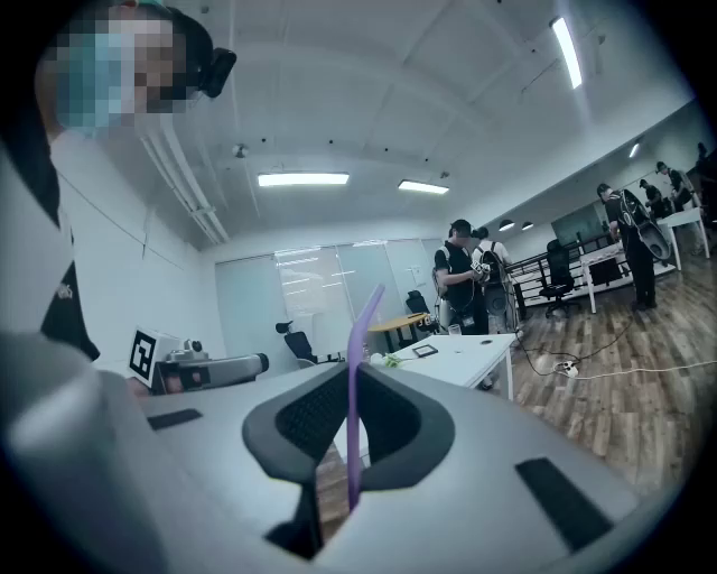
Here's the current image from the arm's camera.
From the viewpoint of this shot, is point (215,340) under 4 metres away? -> yes
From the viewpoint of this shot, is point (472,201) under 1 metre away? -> no
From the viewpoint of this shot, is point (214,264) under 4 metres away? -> yes
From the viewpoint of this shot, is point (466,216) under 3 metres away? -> no
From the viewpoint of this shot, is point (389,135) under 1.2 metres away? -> no
